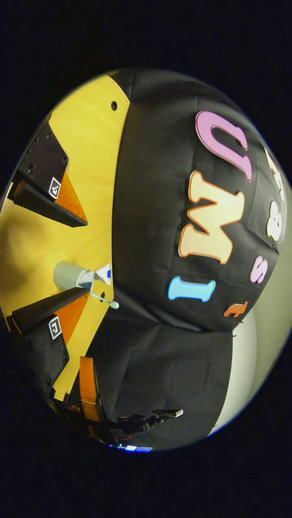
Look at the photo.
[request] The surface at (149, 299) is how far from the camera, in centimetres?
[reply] 67.0
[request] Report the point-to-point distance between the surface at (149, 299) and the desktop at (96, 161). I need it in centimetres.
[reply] 66.9
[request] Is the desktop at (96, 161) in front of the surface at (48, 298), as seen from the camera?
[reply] No
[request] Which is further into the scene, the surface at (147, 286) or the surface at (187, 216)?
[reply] surface at (147, 286)
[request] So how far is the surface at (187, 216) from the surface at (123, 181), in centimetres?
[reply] 30.6
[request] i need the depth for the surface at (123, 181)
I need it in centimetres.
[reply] 42.6
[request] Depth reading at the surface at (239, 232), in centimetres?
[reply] 40.7
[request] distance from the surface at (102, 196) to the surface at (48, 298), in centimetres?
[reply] 38.9
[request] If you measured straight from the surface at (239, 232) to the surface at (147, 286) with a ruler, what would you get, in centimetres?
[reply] 55.5
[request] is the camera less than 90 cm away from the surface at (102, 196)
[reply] Yes
